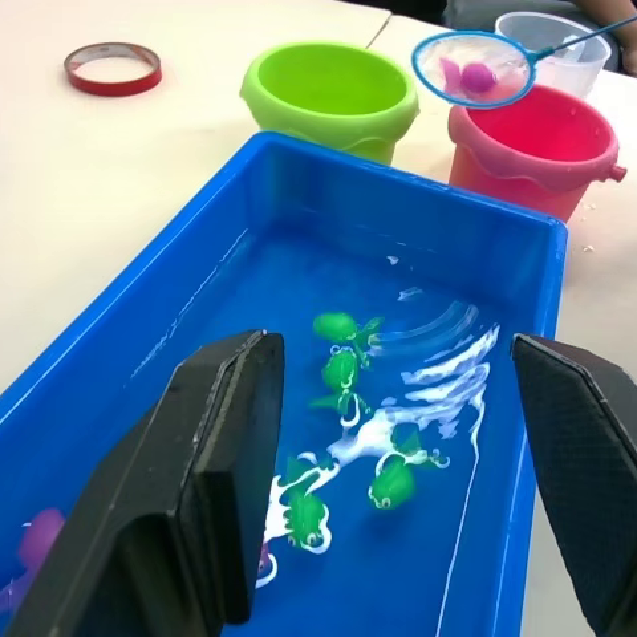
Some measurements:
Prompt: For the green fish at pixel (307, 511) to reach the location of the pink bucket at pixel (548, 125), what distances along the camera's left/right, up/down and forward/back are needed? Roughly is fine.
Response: right by 155 mm, up by 221 mm and forward by 156 mm

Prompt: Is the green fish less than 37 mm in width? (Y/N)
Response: Y

